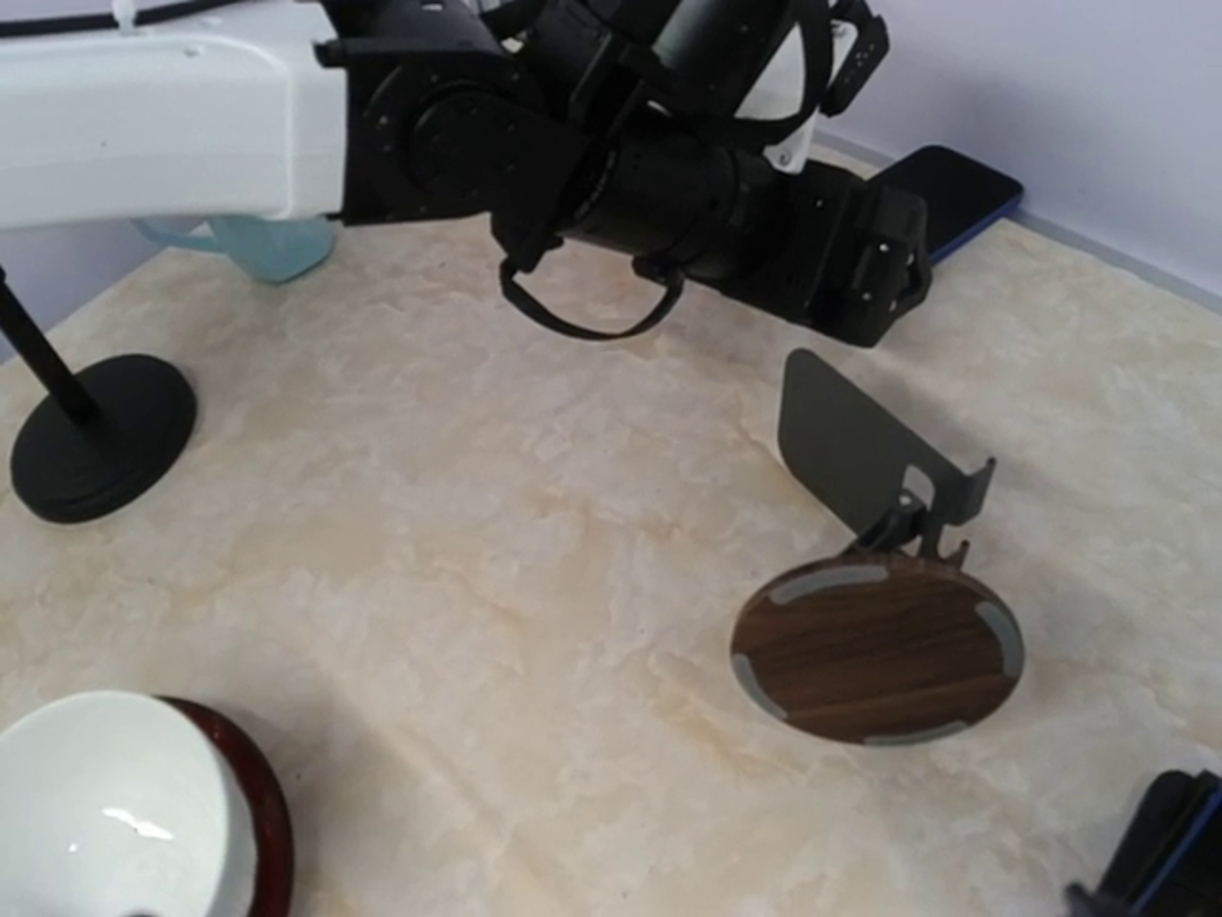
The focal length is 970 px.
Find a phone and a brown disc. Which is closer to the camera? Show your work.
Phone: pixel (969, 195), depth ≈ 50.8 cm
Brown disc: pixel (860, 648), depth ≈ 29.9 cm
Depths: 29.9 < 50.8
Answer: brown disc
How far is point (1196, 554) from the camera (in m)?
0.36
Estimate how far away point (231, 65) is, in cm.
24.4
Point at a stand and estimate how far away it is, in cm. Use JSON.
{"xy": [111, 425], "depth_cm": 49.2}
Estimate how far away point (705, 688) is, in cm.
36.1
